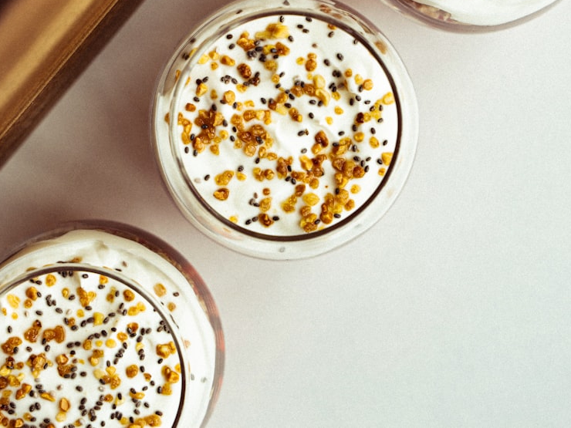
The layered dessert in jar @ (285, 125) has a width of 8.4 cm.
